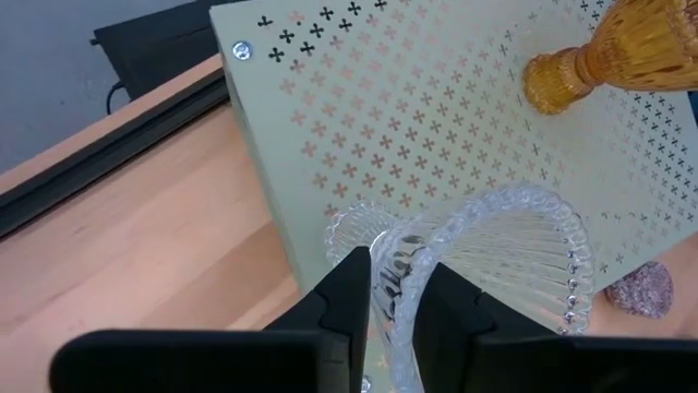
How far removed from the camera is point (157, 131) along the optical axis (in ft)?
0.842

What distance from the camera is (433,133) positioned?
193mm

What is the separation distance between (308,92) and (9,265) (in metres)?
0.242

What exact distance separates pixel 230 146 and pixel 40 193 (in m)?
0.128

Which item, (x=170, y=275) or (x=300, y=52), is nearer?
(x=300, y=52)

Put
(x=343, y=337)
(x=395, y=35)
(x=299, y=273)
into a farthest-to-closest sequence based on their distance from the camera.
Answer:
1. (x=395, y=35)
2. (x=299, y=273)
3. (x=343, y=337)

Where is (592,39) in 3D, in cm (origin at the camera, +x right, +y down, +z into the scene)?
(12.1, -8.0, 17.5)

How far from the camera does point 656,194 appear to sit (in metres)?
0.247

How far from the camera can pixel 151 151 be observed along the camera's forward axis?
0.883ft

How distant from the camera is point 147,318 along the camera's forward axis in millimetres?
262

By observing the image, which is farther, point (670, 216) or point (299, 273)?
point (670, 216)

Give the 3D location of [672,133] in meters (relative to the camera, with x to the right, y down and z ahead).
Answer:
(0.236, -0.049, 0.257)

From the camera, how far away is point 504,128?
20.9 cm

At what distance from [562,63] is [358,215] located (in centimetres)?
14.4

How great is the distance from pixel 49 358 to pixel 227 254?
0.133m

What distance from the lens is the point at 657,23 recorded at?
144 millimetres

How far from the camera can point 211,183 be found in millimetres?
282
